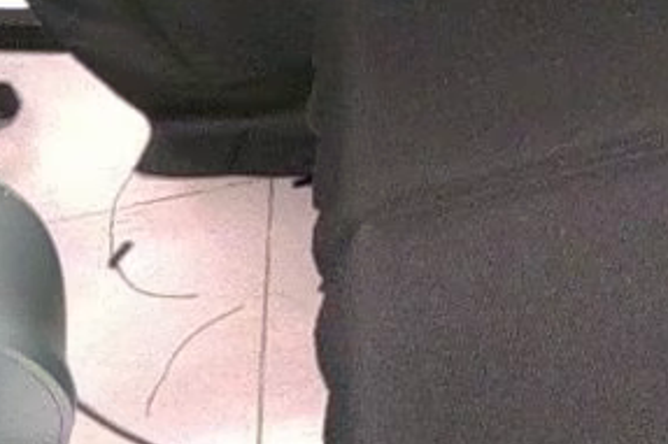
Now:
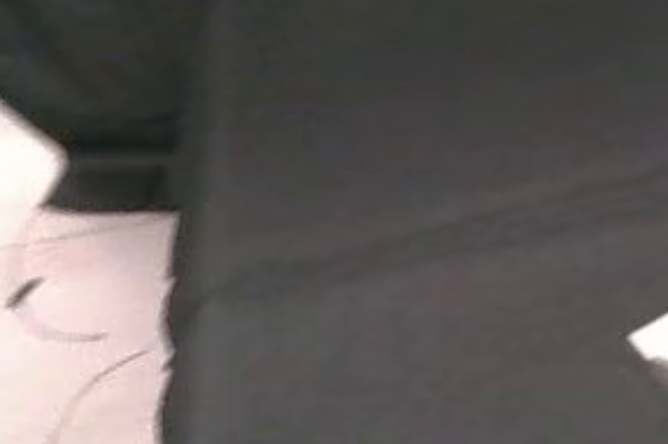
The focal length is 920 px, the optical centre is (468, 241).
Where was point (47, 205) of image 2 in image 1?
[137, 171]
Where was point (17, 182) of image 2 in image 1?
[108, 149]
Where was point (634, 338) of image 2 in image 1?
out of view
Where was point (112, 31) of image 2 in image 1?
out of view
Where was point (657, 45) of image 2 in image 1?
out of view
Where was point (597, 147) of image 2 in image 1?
out of view
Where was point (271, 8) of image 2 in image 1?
out of view
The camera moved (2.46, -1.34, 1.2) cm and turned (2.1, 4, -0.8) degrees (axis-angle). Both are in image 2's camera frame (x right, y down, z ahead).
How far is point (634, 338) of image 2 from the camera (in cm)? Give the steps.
Same point in image 1: out of view, so can't triangulate
Estimated depth ≈ 24.0 cm
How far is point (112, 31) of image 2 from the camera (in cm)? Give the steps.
Same point in image 1: out of view, so can't triangulate
Estimated depth ≈ 105.4 cm
